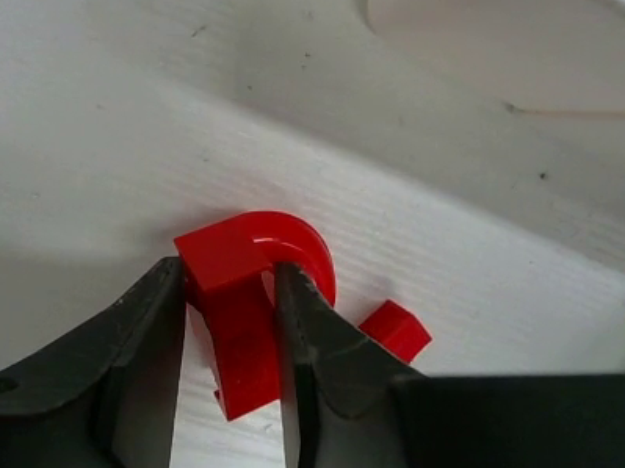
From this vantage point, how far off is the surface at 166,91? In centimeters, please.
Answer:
15.1 centimeters from the camera.
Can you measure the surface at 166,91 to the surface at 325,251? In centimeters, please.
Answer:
That's roughly 5.8 centimeters.
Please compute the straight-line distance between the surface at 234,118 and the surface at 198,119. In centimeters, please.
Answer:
Approximately 0.9 centimeters.
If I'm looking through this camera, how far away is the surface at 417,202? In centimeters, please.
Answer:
Its depth is about 17.7 centimeters.
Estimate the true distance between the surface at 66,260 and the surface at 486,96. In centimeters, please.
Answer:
Just about 12.4 centimeters.
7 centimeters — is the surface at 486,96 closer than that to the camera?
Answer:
No.
